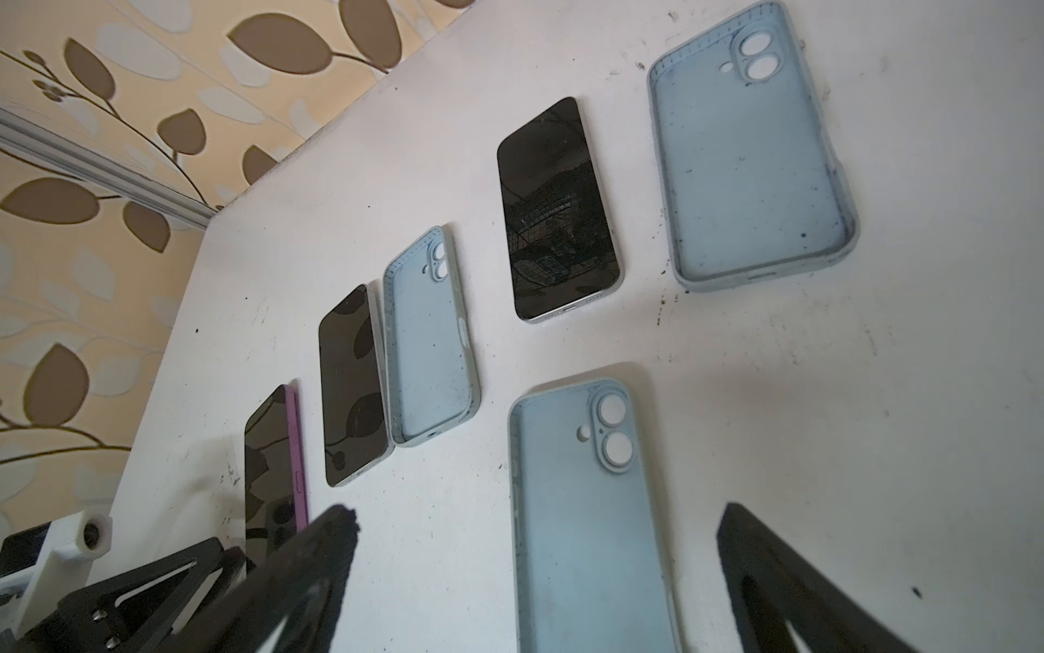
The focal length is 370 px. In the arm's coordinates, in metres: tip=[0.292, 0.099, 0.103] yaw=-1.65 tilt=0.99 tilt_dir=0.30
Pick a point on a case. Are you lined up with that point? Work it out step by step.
Case: at (582, 537)
Where the gripper would land, going straight down: (632, 511)
Offset right in the image ≈ -0.026 m
Offset up in the image ≈ -0.010 m
Image right, in the arm's axes = (cos(yaw), sin(yaw)) = (cos(-1.65), sin(-1.65)) = (-0.079, -0.997)
Image up, in the arm's axes = (-sin(yaw), cos(yaw)) = (0.997, -0.079)
Move = offset right × image right + offset up × image up = -0.026 × (-0.079, -0.997) + (-0.010) × (0.997, -0.079) = (-0.008, 0.027) m
New position = tip + move = (0.292, 0.099) + (-0.008, 0.027) = (0.284, 0.126) m
Length of the move = √((-0.008)² + 0.027²) = 0.028 m
Lined up (within 0.02 m)? 0.028 ≥ 0.02, so no
